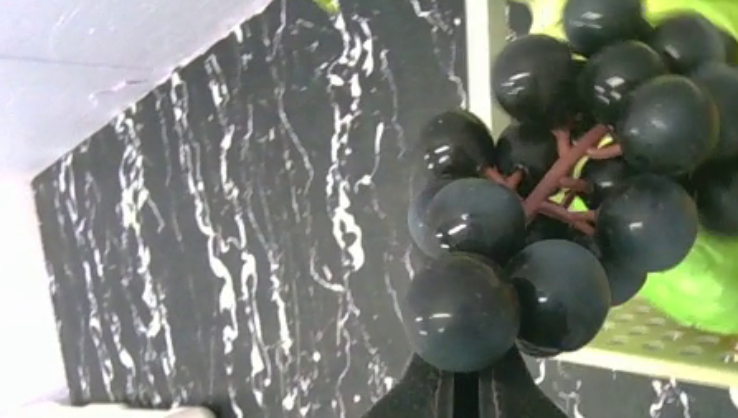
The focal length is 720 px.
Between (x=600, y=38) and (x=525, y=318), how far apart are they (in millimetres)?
68

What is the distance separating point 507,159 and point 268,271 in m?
0.435

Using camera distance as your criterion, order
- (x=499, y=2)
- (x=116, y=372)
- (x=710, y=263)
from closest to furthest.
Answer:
(x=710, y=263) → (x=499, y=2) → (x=116, y=372)

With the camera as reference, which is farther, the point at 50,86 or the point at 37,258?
the point at 37,258

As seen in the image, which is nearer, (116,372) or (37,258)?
(116,372)

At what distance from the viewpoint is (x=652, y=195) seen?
13.1 cm

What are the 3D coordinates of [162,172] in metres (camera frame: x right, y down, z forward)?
(-0.182, -0.032, 0.681)

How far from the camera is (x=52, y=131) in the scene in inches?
30.33

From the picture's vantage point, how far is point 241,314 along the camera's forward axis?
59.7 centimetres

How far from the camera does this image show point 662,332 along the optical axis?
26.3cm

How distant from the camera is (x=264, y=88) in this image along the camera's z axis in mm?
551

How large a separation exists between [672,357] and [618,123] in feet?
0.432

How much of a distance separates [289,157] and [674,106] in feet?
1.377

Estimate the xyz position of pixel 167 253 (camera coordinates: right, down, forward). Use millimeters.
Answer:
(-180, 42, 685)

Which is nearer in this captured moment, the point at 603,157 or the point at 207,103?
the point at 603,157

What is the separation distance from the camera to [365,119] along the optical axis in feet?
1.538

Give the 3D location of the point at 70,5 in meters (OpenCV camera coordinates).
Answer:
(-0.196, -0.135, 0.518)

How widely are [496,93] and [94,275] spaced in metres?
0.738

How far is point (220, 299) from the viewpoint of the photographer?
62.2 cm

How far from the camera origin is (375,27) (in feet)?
1.496

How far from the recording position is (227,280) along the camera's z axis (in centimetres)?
61.0

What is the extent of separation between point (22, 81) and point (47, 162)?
0.257 m

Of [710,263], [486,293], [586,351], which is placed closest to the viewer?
[486,293]
